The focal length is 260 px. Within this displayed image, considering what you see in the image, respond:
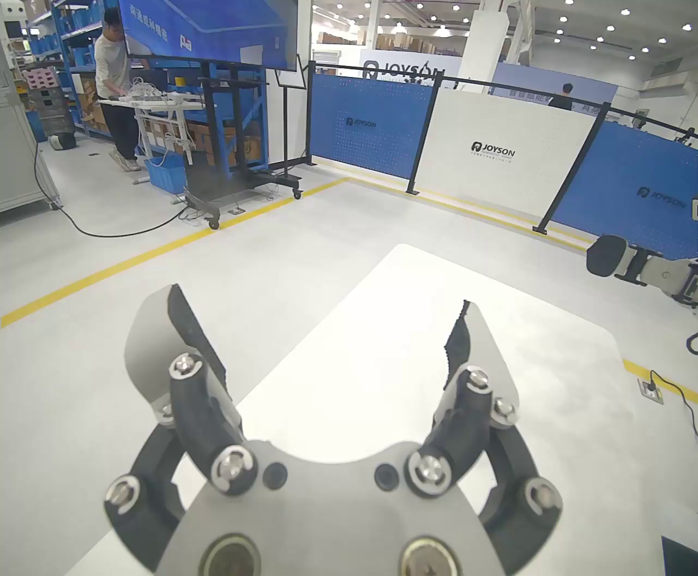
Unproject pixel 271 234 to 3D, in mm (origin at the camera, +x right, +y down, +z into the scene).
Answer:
(-478, -452, 2019)

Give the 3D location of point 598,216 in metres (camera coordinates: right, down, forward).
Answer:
(2.523, -0.727, 2.311)

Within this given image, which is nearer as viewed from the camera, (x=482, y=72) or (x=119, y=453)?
(x=119, y=453)

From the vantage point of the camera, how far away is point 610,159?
2052 millimetres

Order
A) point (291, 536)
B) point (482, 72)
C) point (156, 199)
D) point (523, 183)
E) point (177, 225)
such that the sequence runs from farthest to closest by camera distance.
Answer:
point (482, 72), point (523, 183), point (156, 199), point (177, 225), point (291, 536)

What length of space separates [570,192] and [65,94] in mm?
7344

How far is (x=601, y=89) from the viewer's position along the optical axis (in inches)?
103.29

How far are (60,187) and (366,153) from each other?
3324 mm

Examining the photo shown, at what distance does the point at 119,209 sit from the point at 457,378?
9.317 ft

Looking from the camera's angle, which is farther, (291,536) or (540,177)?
(540,177)

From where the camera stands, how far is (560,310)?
647 millimetres

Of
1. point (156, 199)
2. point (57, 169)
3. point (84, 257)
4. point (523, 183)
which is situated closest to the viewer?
point (84, 257)

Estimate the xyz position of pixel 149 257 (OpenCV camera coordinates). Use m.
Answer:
(-1.191, -0.233, 1.646)

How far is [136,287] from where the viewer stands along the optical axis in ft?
4.651

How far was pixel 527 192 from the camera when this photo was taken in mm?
2548

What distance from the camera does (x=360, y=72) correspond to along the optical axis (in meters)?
3.167

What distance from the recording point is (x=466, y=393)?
0.078 m

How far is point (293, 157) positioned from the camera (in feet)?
11.442

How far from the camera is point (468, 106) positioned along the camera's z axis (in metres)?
2.439

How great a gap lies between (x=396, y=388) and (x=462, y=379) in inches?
14.40

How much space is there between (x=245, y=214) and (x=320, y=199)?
0.823 meters

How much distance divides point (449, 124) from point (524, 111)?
668 millimetres

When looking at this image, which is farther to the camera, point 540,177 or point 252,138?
point 252,138
